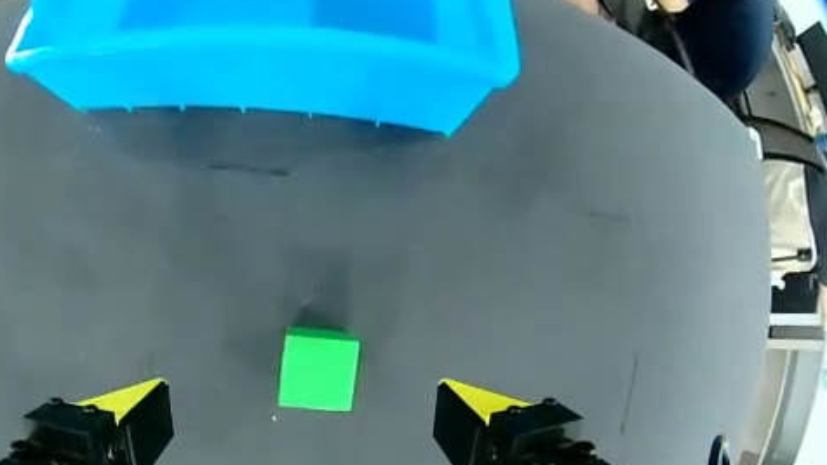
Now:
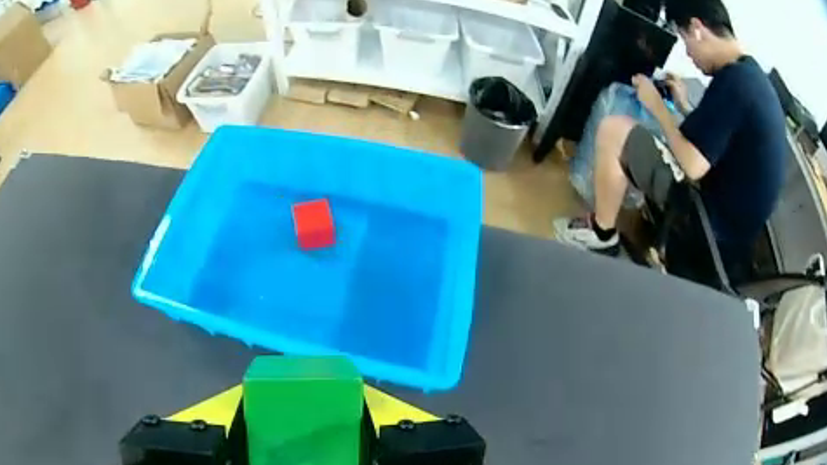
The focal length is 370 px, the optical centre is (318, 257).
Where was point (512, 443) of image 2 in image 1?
[566, 208]
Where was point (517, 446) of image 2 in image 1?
[573, 214]
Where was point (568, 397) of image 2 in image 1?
[613, 158]
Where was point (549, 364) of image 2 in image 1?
[584, 114]
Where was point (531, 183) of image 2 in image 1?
hidden
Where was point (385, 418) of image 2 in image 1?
moved
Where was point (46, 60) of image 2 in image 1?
out of view
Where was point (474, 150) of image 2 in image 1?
out of view
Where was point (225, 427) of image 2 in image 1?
on the gripper
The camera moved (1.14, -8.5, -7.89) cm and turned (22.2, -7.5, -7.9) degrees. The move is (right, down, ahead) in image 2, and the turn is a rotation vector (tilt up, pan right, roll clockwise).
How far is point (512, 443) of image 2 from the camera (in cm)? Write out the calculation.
Match in image 1: (566, 208)
Lens distortion: too large to triangulate
Depth ≈ 22.7 cm
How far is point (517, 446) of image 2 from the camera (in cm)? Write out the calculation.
Match in image 1: (573, 214)
Lens distortion: too large to triangulate
Depth ≈ 22.4 cm
